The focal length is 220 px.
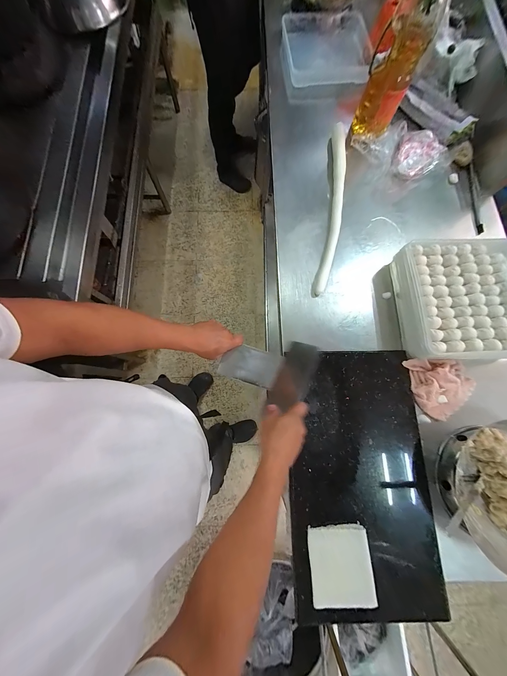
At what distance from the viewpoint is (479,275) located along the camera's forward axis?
0.556 meters

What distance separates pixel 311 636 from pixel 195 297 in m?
1.840

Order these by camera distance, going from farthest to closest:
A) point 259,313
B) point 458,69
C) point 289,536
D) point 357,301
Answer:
point 259,313 > point 458,69 > point 357,301 > point 289,536

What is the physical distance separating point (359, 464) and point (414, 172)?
87.1 cm

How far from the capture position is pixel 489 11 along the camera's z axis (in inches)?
29.61

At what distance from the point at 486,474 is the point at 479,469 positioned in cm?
1.3

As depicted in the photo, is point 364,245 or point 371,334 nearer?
point 371,334

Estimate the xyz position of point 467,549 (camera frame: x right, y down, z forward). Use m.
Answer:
(0.459, 0.454, 0.480)

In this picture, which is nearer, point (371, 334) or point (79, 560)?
point (79, 560)

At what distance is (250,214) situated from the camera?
1.639 m

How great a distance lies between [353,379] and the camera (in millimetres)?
555

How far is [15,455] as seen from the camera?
0.571 feet

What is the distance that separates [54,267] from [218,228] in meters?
1.123

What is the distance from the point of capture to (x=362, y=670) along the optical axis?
1.076m

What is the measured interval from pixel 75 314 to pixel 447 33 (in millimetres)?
1349

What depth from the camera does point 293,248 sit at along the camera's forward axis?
0.657 meters

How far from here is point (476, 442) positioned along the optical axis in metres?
0.502

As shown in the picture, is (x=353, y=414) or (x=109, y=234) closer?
(x=353, y=414)

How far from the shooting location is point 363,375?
557mm

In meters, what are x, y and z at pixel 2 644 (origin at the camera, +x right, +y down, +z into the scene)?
(-0.130, 0.159, 0.116)

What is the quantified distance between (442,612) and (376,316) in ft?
2.055

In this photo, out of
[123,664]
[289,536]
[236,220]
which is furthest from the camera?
[236,220]

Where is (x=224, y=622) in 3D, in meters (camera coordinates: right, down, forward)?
(-0.033, 0.318, 0.250)
